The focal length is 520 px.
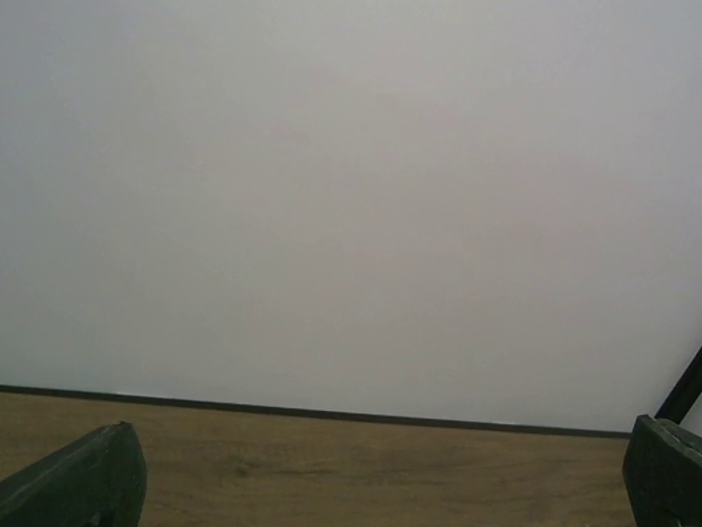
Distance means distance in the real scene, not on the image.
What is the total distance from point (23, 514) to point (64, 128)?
0.50m

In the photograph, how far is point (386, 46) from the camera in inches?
20.57

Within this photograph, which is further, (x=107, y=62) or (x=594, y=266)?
(x=594, y=266)

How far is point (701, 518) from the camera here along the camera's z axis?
0.07 m

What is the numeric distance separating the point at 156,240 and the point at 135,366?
0.16 metres

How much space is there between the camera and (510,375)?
0.78 meters

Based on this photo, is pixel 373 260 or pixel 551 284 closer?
pixel 373 260

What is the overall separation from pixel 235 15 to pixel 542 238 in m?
0.45

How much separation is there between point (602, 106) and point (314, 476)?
0.55 metres

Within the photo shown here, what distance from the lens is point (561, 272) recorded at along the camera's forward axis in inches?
28.13

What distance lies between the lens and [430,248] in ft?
2.11

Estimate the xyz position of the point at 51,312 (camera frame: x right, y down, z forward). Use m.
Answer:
(-0.314, 0.052, 0.564)

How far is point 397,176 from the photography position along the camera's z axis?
1.934ft

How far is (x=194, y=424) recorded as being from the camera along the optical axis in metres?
0.59

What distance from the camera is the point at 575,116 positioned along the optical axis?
0.61 m

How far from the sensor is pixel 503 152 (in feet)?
2.00

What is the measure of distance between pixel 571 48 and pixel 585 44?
17mm

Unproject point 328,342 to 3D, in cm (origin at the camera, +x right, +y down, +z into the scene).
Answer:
(-2.7, 10.0, 66.6)

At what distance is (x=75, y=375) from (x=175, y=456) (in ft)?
0.52

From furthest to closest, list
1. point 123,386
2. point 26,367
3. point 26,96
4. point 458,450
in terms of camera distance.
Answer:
point 458,450, point 123,386, point 26,367, point 26,96

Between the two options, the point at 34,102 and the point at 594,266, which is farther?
the point at 594,266

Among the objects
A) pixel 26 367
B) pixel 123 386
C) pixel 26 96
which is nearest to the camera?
pixel 26 96

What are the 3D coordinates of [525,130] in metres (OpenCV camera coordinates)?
(0.205, -0.157, 0.603)
